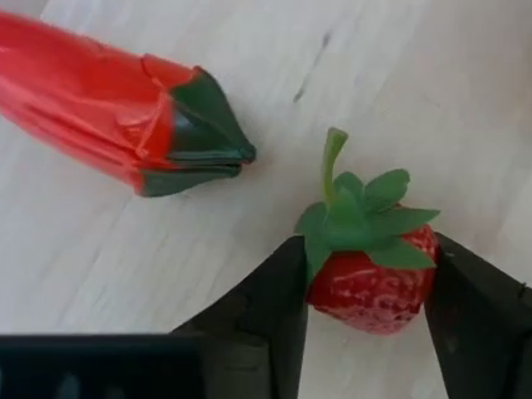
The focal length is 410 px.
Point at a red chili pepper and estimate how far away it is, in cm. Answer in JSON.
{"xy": [132, 111], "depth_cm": 8.0}
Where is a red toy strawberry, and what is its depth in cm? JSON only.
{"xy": [370, 237], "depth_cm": 8.7}
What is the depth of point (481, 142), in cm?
11.0
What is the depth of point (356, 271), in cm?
8.3
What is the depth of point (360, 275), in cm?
8.3
